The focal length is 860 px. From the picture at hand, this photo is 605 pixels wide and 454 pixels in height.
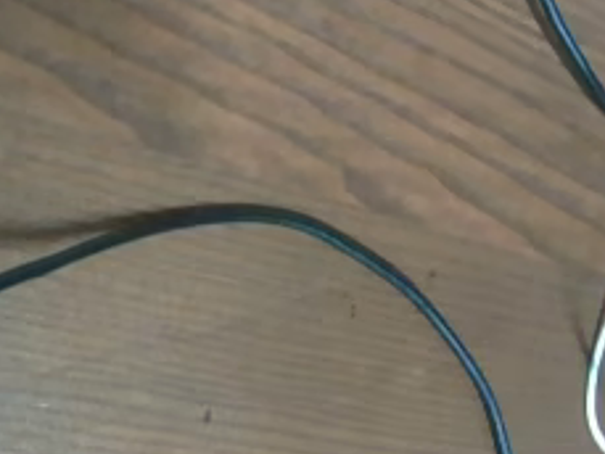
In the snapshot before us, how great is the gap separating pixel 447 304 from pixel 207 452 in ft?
0.370

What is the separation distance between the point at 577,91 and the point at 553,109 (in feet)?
0.053

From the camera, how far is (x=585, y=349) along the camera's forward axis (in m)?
0.386

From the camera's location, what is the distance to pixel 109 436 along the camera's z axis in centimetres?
25.7

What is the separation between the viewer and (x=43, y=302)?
9.60 inches

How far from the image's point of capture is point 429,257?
334mm

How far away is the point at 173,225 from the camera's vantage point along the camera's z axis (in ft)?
0.883

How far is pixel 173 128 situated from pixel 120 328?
2.56 inches

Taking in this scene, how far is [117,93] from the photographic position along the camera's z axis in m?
0.257

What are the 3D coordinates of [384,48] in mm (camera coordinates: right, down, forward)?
(27, -63, 320)

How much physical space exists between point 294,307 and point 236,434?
47 mm

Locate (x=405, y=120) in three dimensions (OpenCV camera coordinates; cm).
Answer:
(3.5, -3.8, 32.6)

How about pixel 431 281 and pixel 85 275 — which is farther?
pixel 431 281

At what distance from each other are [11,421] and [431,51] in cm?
20.1

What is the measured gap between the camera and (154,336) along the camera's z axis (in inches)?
10.47

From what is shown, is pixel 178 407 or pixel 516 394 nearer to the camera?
pixel 178 407

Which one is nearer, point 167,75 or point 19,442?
point 19,442

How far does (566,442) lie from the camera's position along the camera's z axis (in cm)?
38.1

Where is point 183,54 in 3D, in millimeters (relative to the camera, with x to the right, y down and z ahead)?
(-38, -55, 271)

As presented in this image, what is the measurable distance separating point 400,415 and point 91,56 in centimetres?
17.2

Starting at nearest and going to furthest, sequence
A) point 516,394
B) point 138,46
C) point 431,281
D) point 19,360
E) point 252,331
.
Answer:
point 19,360, point 138,46, point 252,331, point 431,281, point 516,394

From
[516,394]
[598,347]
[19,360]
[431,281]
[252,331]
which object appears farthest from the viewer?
[598,347]

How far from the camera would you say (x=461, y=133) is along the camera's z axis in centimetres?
34.2
